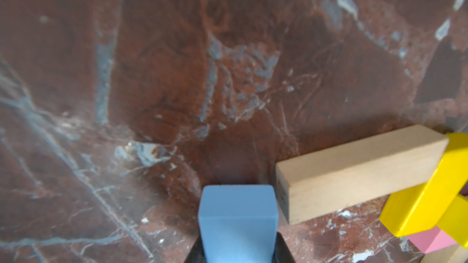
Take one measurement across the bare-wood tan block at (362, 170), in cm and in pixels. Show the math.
True span ≈ 2.7 cm
Endpoints: (354, 141), (371, 199)
Span in pixels = sqrt((371 - 354)^2 + (199 - 141)^2) = 60 px
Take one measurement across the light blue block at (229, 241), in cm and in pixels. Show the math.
True span ≈ 2.8 cm
Endpoints: (202, 241), (275, 241)
Span in pixels = 275 - 202 = 73 px
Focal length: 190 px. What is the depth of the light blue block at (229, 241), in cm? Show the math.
Depth = focal length * true span / span in pixels = 190 * 2.8 / 73 = 7.3 cm
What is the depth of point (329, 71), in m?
0.070
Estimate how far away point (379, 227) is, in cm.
13.3
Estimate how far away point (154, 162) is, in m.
0.071
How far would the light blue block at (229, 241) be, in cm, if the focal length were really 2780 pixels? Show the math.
Depth = focal length * true span / span in pixels = 2780 * 2.8 / 73 = 106.6 cm
